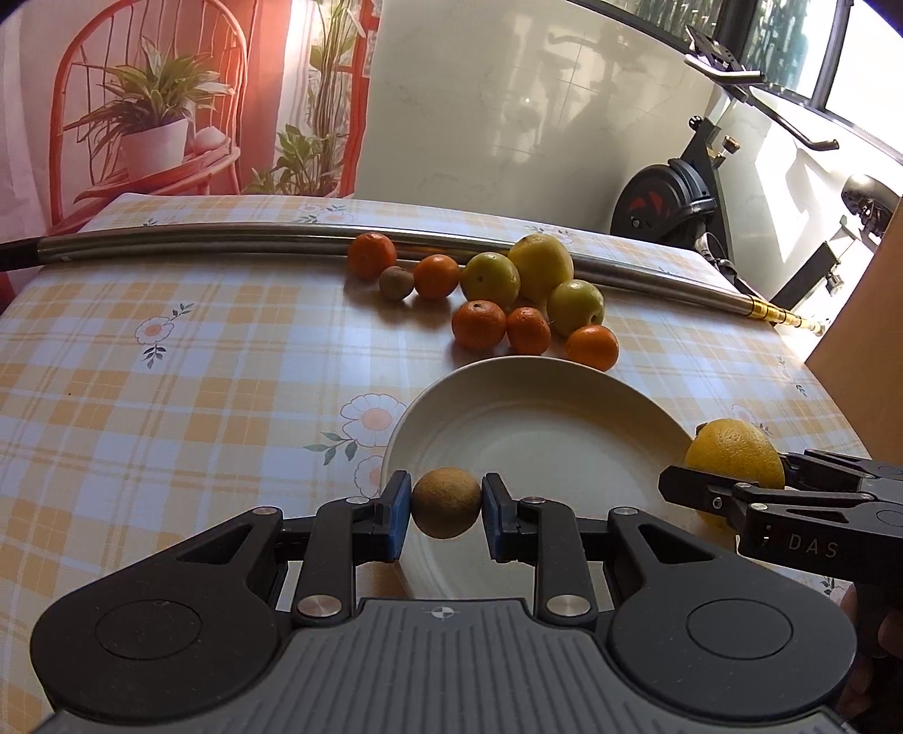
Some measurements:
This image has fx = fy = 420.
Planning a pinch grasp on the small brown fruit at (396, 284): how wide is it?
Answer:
2.6 cm
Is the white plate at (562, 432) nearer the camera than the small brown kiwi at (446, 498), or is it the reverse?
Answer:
The small brown kiwi
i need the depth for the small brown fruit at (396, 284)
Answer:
30.2 cm
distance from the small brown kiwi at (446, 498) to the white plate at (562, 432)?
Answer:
13.2 cm
